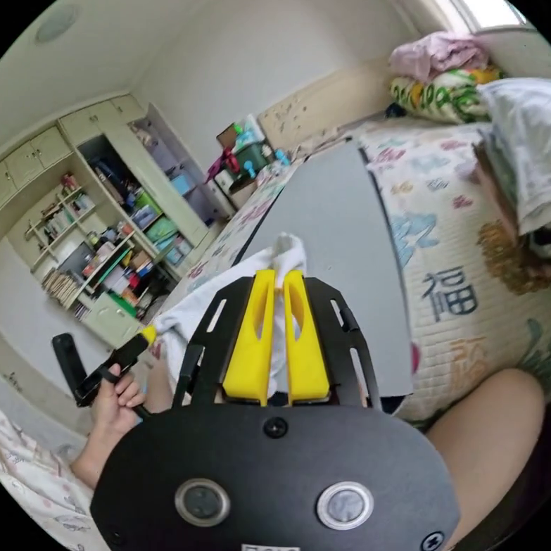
Query: Determine whether the point at [413, 239] is positioned at a distance of less than 20cm from the camera.
Result: No
Query: Give an estimate of the distance between the point at [146, 314] and the point at [216, 207]. Answer in cm.
Result: 213.1cm
Query: Compared to the point at [146, 314], how much farther from the lens is the point at [216, 207]? Answer in cm.
Result: 80.1cm
Query: When you look at this photo, can you tell me which of the two, the point at [381, 269] or the point at [107, 331], is positioned farther away from the camera that took it?
Result: The point at [107, 331]
